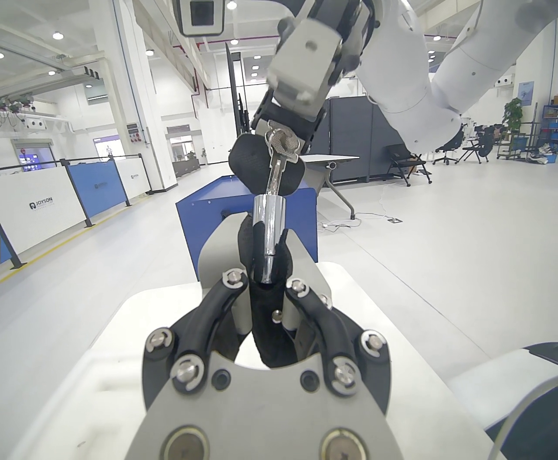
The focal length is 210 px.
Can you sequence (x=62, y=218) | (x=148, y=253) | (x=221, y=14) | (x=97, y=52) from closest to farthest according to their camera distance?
1. (x=221, y=14)
2. (x=148, y=253)
3. (x=62, y=218)
4. (x=97, y=52)

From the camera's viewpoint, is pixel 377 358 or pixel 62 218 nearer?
pixel 377 358

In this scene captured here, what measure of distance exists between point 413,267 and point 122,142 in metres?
6.450

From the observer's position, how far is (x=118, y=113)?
15.075ft

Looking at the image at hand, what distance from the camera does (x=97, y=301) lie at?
1627mm

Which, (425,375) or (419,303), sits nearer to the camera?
(425,375)

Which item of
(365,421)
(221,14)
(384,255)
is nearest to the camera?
(365,421)

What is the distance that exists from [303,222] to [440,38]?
8160 mm

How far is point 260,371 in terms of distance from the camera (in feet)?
0.201

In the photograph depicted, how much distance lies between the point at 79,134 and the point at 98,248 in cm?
433.2

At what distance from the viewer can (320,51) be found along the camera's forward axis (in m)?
0.107

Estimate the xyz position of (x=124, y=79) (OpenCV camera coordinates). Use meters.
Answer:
(-3.131, -3.372, 4.298)

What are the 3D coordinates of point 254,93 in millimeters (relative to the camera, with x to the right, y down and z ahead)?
(-373, -4138, 6045)

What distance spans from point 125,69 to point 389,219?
5886 mm

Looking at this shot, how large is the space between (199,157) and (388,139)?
5.833 metres

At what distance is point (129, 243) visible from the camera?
271.8cm

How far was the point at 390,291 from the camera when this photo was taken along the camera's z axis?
137.7 centimetres

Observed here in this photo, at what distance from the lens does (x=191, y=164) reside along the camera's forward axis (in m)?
7.167

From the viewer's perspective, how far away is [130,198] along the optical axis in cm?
496.0

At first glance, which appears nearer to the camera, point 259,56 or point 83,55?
point 83,55

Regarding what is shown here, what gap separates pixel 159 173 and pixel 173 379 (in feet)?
21.193

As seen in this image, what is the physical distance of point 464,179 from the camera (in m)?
3.767

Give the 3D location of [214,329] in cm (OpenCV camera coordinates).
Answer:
(-1.9, 3.5, 7.5)
